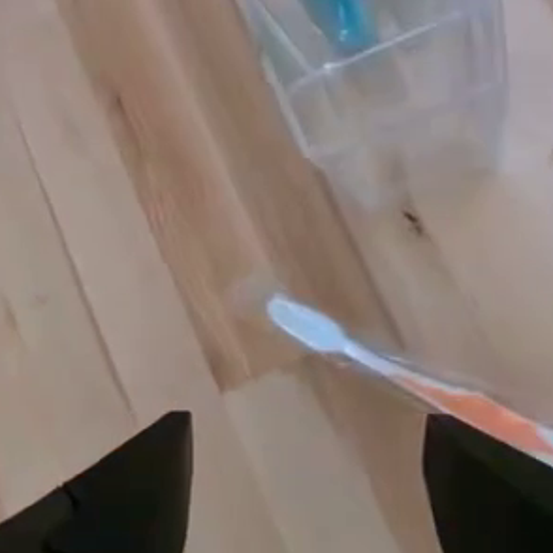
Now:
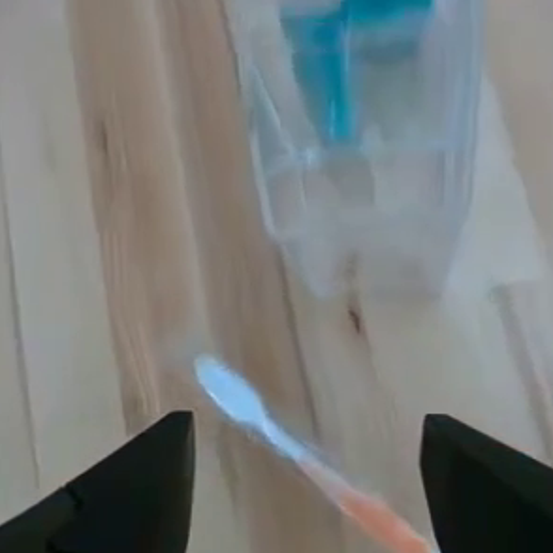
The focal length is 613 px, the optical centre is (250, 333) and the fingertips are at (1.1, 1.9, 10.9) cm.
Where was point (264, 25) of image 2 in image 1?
out of view
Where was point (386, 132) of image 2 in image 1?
[402, 19]
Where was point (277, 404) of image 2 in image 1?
[355, 325]
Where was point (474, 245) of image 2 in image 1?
[523, 111]
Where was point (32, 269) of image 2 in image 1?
[90, 256]
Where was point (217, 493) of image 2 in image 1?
[313, 418]
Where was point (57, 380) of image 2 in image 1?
[141, 356]
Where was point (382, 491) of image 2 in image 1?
[478, 384]
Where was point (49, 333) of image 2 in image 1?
[122, 314]
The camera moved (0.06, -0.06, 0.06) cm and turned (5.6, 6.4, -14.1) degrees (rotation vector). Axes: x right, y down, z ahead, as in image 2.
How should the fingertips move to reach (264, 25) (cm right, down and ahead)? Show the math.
Same point in image 1: out of view, so can't triangulate
Depth by eye: about 27.1 cm
Right of the camera = (x - centre x) * depth / focal length = (264 - 250) * 27.1 / 613 = 0.6 cm
Down from the camera = (y - centre y) * depth / focal length = (25 - 333) * 27.1 / 613 = -13.6 cm
Offset = (right, down, depth) - fingertips = (0.6, -13.6, 27.1) - (1.1, 1.9, 10.9) = (-0.5, -15.5, 16.2) cm
Is that point where the fingertips would close? no
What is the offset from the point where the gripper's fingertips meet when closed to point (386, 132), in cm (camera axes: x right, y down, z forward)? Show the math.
Same point in image 1: (402, 19)
Lens distortion: small
Corrected for the turn = (402, 19) rotated by (-5.6, -6.4, 14.1) degrees = (387, 132)
Shift in x = 387 - 386 = 1 px, too small to triangulate
Depth by eye: about 25.0 cm
Right of the camera = (x - centre x) * depth / focal length = (386 - 250) * 25.0 / 613 = 5.5 cm
Down from the camera = (y - centre y) * depth / focal length = (132 - 333) * 25.0 / 613 = -8.2 cm
Offset = (right, down, depth) - fingertips = (5.5, -8.2, 25.0) - (1.1, 1.9, 10.9) = (4.4, -10.1, 14.1) cm
Is that point where the fingertips would close? no
